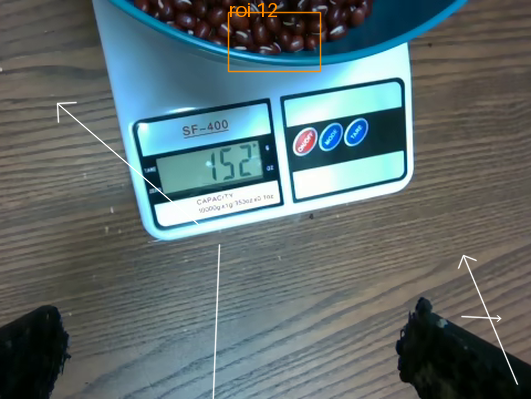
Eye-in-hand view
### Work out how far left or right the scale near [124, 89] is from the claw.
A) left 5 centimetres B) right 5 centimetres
A

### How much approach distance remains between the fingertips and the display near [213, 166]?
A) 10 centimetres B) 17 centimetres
A

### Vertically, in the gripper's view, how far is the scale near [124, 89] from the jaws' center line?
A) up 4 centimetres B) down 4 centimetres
A

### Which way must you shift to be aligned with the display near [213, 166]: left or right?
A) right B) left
B

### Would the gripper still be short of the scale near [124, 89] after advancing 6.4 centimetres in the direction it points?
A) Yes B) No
A

